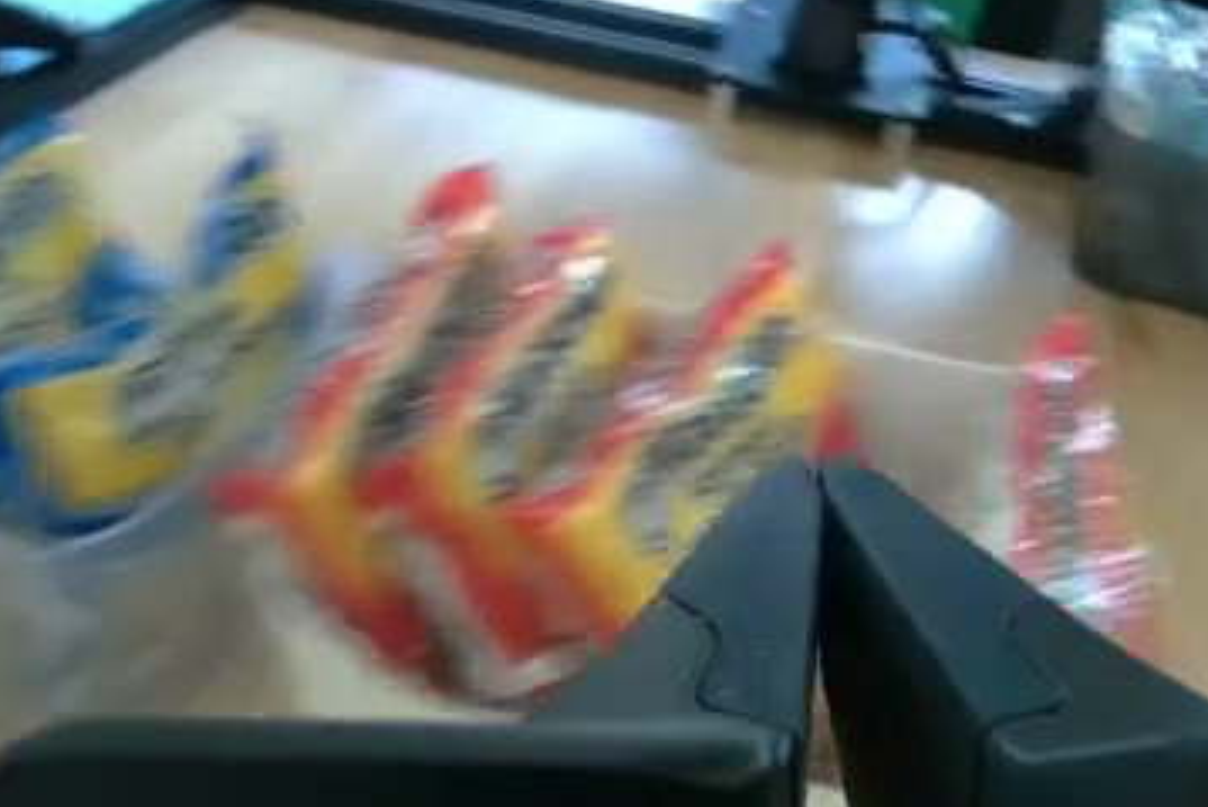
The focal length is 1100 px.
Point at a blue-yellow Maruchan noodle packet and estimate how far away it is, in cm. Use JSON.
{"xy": [99, 410], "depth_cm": 23.5}
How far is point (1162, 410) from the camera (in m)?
0.468
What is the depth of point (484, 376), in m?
0.248
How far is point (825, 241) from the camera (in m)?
0.542
